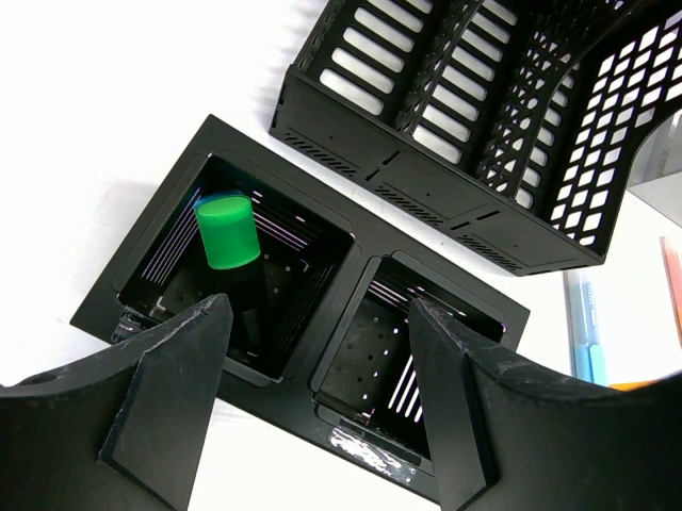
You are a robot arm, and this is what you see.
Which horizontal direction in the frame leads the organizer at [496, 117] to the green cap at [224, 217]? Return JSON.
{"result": "left"}
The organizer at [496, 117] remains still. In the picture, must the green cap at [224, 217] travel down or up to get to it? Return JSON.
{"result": "up"}
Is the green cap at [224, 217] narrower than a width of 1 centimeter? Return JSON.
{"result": false}
